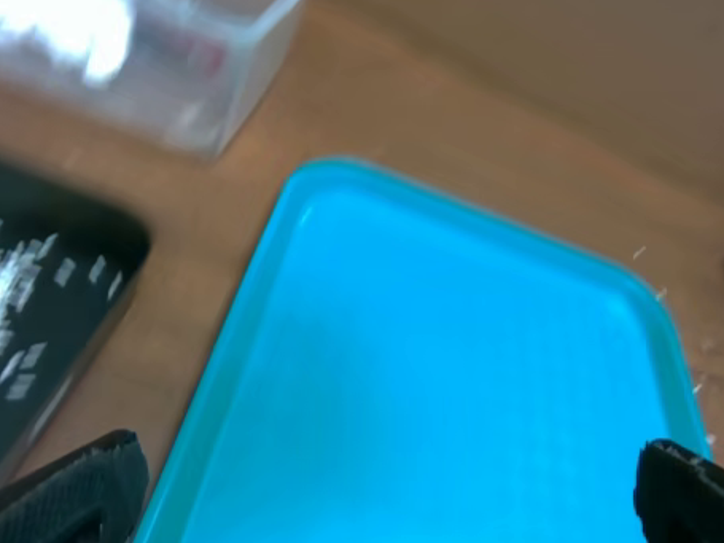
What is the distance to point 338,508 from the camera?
0.234m

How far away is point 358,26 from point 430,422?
0.424 metres

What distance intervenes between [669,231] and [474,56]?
0.267 metres

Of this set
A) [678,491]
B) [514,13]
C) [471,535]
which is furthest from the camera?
[514,13]

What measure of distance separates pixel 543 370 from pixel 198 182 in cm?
25.0

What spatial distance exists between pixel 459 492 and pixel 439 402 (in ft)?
0.161

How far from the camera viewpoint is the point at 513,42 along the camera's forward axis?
0.516m

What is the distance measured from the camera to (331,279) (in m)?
0.316

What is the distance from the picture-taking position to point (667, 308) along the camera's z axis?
41.7 cm

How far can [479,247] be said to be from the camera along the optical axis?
380 millimetres

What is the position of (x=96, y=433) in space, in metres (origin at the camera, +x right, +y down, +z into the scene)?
(-0.112, 0.069, 0.224)

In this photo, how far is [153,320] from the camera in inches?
10.42

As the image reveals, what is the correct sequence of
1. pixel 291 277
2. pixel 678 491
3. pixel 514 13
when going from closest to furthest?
pixel 678 491 → pixel 291 277 → pixel 514 13

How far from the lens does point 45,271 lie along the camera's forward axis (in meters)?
0.260

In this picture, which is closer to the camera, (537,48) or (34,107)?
(34,107)

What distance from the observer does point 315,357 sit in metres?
0.279

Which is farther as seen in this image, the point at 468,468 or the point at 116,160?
the point at 116,160

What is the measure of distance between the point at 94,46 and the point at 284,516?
265 millimetres

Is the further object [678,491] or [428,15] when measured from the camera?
[428,15]

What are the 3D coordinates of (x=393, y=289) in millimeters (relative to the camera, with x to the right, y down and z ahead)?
(21, 11, 328)

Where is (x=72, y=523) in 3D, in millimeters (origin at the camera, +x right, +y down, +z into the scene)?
(-42, 37, 77)

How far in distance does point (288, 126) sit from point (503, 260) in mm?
190

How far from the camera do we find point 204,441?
23.1cm
